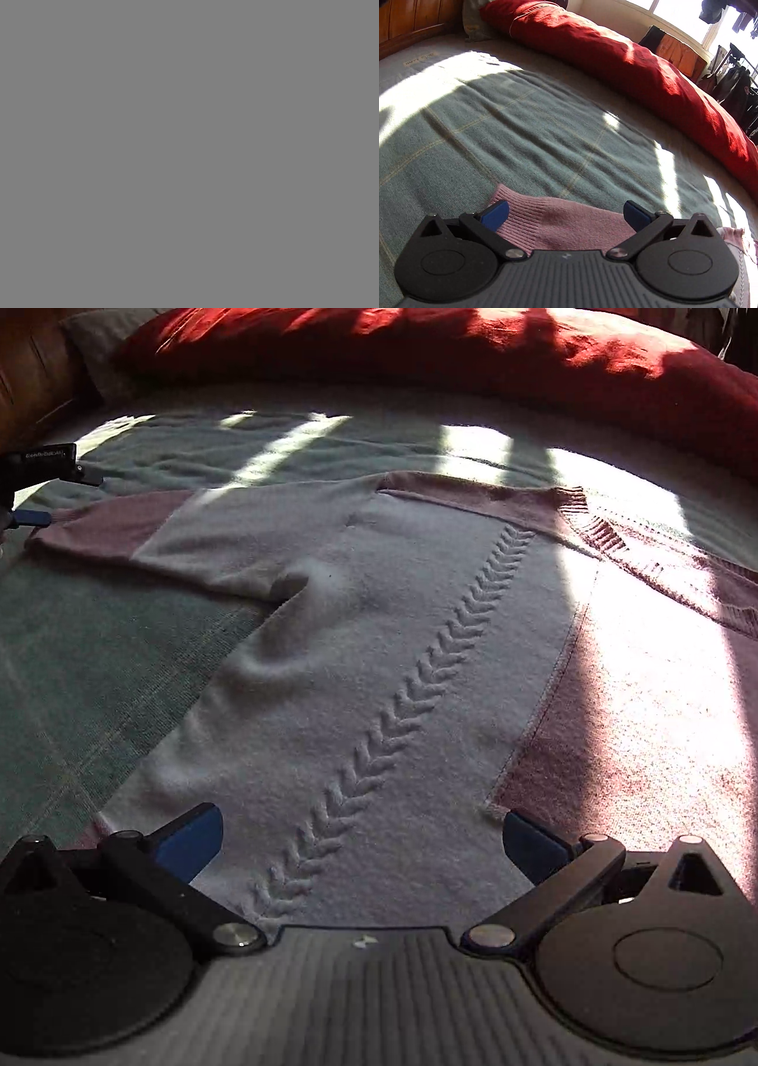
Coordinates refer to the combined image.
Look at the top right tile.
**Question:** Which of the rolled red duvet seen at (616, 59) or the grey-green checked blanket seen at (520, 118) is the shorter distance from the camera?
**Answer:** the grey-green checked blanket

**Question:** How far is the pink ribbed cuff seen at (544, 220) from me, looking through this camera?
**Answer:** 16.5 cm

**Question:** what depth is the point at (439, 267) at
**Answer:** 4.1 cm

